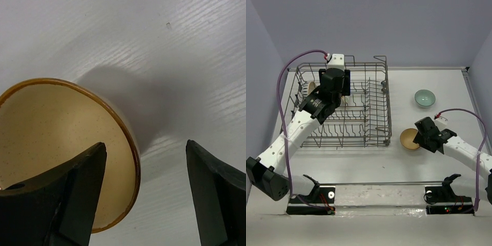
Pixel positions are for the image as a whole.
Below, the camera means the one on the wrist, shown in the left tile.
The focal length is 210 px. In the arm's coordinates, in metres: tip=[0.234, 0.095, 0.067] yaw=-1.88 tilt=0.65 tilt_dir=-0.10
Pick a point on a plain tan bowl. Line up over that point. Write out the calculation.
Plain tan bowl: at (45, 144)
Where the gripper would land: (146, 146)
Error right in the picture ≈ -0.091 m
Error up in the picture ≈ -0.009 m
Picture right, in the arm's axes = (cos(yaw), sin(yaw)) = (cos(-1.88), sin(-1.88)) = (-0.304, -0.953)
Picture up, in the arm's axes = (-sin(yaw), cos(yaw)) = (0.953, -0.304)
Move = error right · picture right + error up · picture up = -0.091 · (-0.304, -0.953) + (-0.009) · (0.953, -0.304) = (0.019, 0.089) m
Goal = tip + move = (0.234, 0.095) + (0.019, 0.089) = (0.253, 0.184) m
Length of the move = √(0.019² + 0.089²) = 0.091 m
Already lined up (within 0.02 m)? 0.091 ≥ 0.02, so no
